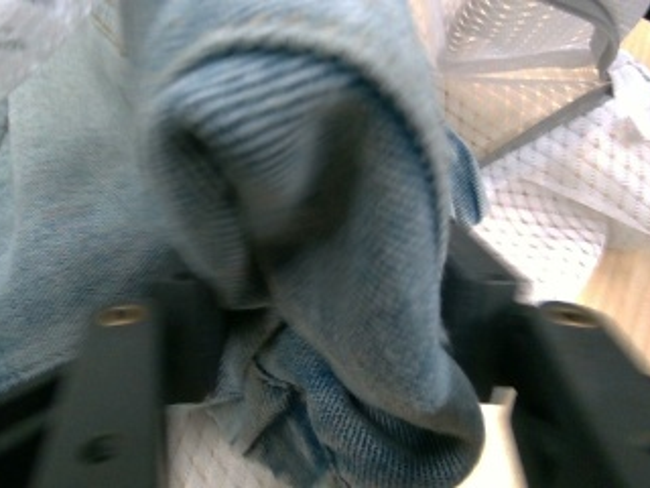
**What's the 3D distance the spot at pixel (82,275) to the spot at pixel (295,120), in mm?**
about 93 mm

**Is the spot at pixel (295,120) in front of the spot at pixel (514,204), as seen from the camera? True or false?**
true

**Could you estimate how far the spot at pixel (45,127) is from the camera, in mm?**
about 155 mm

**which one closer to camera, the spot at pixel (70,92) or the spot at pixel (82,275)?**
the spot at pixel (82,275)

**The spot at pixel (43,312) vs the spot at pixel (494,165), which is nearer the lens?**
the spot at pixel (43,312)

